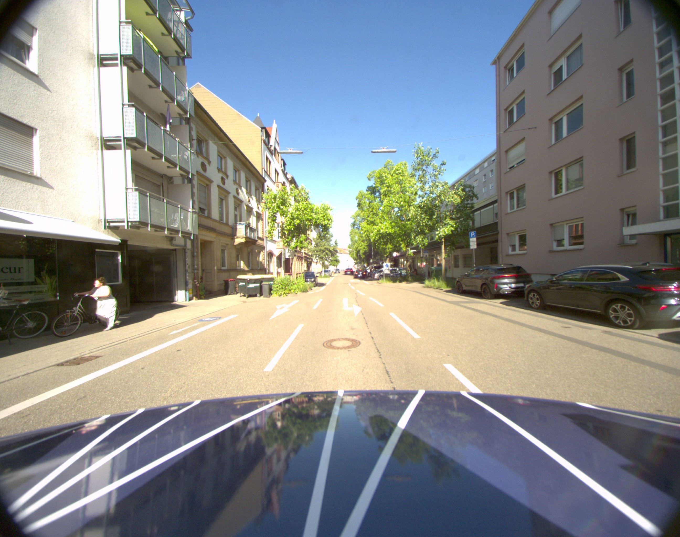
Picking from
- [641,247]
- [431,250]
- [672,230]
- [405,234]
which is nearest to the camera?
[672,230]

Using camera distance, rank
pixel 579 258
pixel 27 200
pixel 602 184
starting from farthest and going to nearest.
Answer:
pixel 579 258 → pixel 602 184 → pixel 27 200

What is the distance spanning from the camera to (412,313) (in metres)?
8.78

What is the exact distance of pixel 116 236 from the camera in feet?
28.5

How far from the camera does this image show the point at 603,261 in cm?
1003

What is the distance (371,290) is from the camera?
1735cm

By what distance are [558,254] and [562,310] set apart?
6905mm

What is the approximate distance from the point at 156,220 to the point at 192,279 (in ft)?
15.9

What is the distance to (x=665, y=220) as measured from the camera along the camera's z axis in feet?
27.3

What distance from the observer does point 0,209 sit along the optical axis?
5.76 meters

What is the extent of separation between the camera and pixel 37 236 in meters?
5.32

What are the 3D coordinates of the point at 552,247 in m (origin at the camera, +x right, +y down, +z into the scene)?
(11.14, -1.26, 12.60)

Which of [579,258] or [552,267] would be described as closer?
[579,258]

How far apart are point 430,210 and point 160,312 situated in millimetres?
17358

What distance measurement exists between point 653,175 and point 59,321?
1857 cm

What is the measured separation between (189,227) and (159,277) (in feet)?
11.9

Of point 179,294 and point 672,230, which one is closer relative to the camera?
point 672,230

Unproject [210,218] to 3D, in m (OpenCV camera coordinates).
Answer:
(-8.15, -3.26, 14.91)

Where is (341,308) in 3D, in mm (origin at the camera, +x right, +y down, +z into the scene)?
(-11, 1572, 10102)

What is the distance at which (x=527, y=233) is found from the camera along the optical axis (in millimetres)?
14192

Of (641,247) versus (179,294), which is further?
(179,294)

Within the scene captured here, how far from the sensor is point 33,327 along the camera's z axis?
6010mm

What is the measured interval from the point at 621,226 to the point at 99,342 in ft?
59.1
